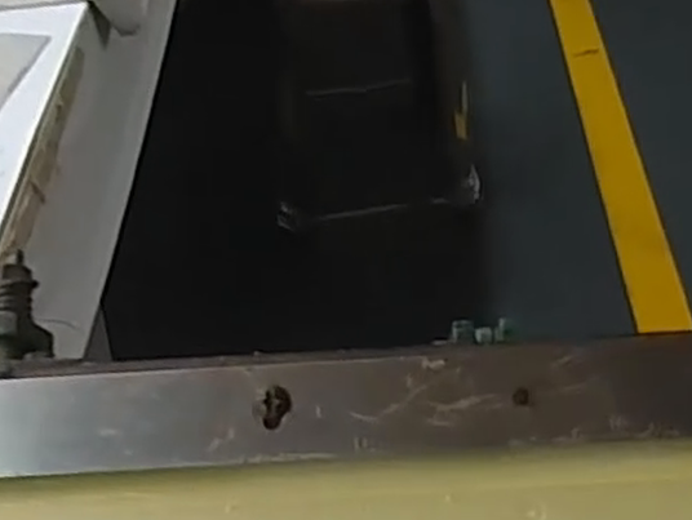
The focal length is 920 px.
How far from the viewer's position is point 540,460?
33.1cm

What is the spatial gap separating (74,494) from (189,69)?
5.989 feet

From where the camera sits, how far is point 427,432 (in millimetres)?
338

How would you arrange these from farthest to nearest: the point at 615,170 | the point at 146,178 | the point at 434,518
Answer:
1. the point at 146,178
2. the point at 615,170
3. the point at 434,518

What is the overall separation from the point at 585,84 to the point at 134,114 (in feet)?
4.124

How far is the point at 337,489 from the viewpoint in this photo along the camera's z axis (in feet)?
1.099

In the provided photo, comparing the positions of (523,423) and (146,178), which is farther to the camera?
(146,178)

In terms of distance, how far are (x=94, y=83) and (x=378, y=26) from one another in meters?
1.050

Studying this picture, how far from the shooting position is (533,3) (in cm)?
266.5

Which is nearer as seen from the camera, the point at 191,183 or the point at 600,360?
the point at 600,360

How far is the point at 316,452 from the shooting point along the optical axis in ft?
1.107

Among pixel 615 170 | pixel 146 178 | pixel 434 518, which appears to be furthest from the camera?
pixel 146 178

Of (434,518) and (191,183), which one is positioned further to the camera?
(191,183)

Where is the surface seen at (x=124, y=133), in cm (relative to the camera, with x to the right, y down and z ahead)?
(-21.1, -12.1, 89.3)

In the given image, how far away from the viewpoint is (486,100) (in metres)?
2.252

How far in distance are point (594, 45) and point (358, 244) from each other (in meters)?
0.749

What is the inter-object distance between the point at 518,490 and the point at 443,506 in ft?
0.091

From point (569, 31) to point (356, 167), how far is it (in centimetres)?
69.9

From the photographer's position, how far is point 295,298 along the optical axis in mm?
1843

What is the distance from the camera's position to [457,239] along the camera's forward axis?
5.753 feet

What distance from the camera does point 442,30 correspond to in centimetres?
161.1

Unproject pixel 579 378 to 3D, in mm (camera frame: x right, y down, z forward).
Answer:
(86, 44, 336)

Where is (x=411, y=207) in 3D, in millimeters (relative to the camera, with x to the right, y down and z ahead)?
(127, -103, 1791)
